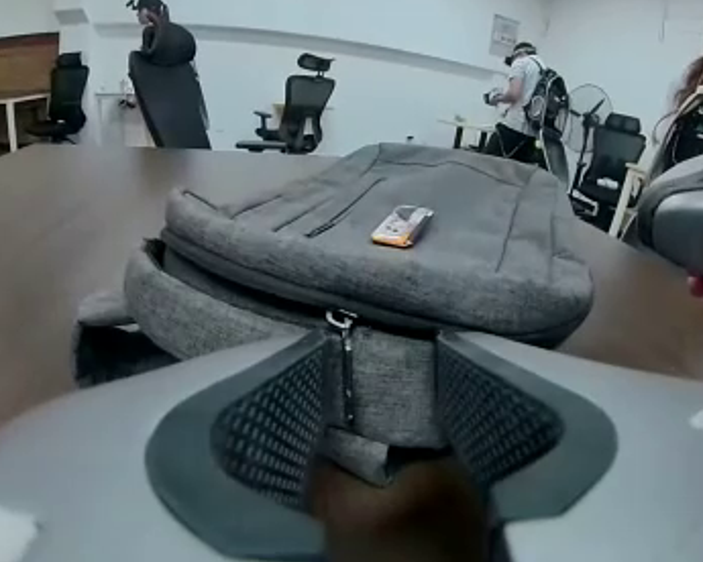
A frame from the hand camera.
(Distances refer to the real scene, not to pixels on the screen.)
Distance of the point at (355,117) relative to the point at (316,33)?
105 cm

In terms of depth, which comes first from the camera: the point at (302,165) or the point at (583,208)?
the point at (302,165)

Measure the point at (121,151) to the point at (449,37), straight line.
374 cm

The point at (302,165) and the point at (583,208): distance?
335 cm

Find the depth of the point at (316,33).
252 cm

